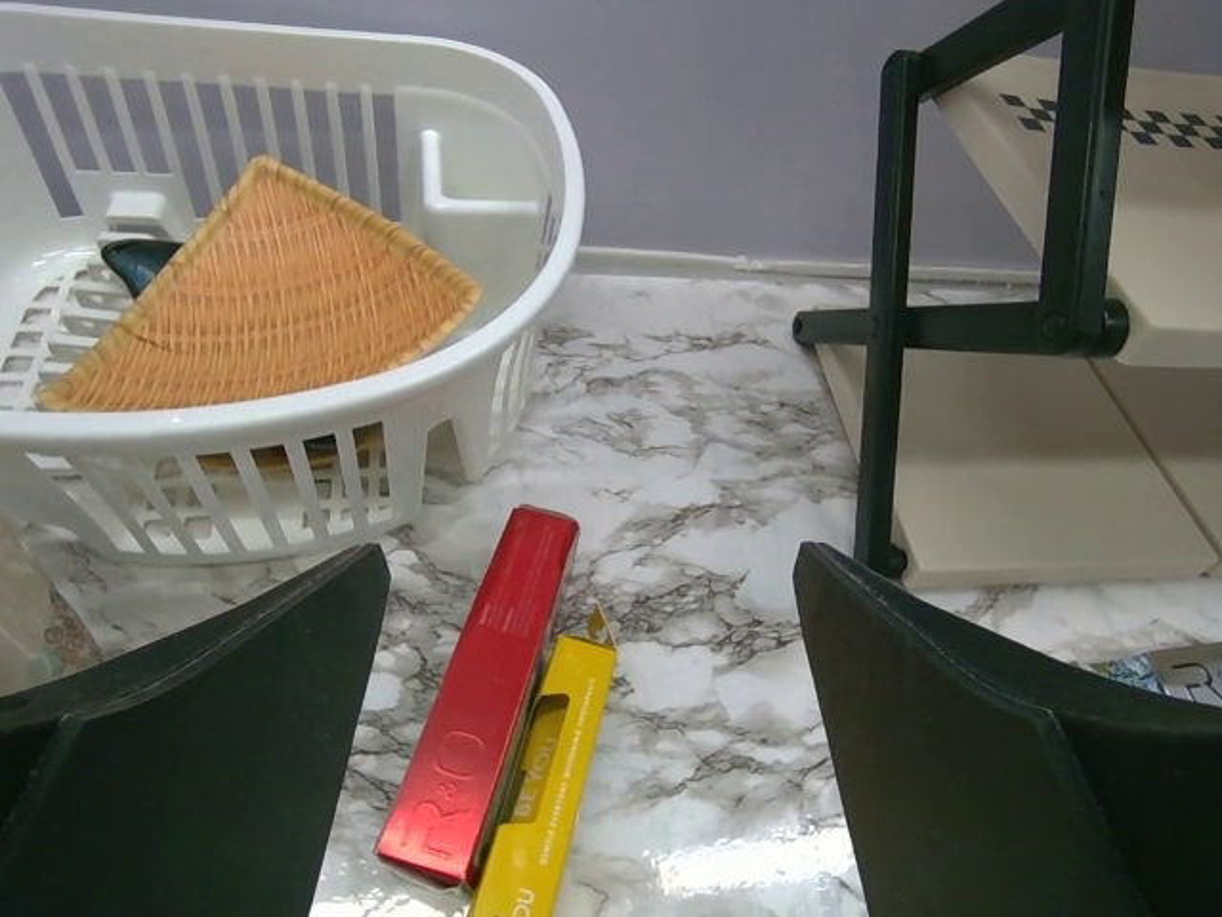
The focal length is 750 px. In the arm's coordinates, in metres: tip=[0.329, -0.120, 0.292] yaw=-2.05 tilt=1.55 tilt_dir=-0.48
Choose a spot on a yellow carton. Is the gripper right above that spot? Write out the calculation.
Yellow carton: pixel (520, 887)
Where the gripper would land: (517, 836)
Offset right in the picture ≈ 0.003 m
Offset up in the picture ≈ -0.020 m
Picture right, in the arm's axes = (cos(yaw), sin(yaw)) = (cos(-2.05), sin(-2.05)) = (-0.461, -0.887)
Picture up, in the arm's axes = (-sin(yaw), cos(yaw)) = (0.887, -0.461)
Move = offset right · picture right + offset up · picture up = 0.003 · (-0.461, -0.887) + (-0.020) · (0.887, -0.461) = (-0.019, 0.007) m
Target = tip + move = (0.329, -0.120) + (-0.019, 0.007) = (0.310, -0.113) m
Length of the move = √((-0.019)² + 0.007²) = 0.02025 m
Lined up (within 0.02 m)? 0.02025 ≥ 0.02, so no
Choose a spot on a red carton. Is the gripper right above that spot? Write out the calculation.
Red carton: pixel (443, 820)
Where the gripper would land: (517, 836)
Offset right in the picture ≈ -0.033 m
Offset up in the picture ≈ 0.003 m
Picture right, in the arm's axes = (cos(yaw), sin(yaw)) = (cos(-2.05), sin(-2.05)) = (-0.461, -0.887)
Picture up, in the arm's axes = (-sin(yaw), cos(yaw)) = (0.887, -0.461)
Move = offset right · picture right + offset up · picture up = -0.033 · (-0.461, -0.887) + 0.003 · (0.887, -0.461) = (0.018, 0.028) m
Target = tip + move = (0.329, -0.120) + (0.018, 0.028) = (0.347, -0.092) m
Length of the move = √(0.018² + 0.028²) = 0.033 m
Lined up (within 0.02 m)? 0.033 ≥ 0.02, so no
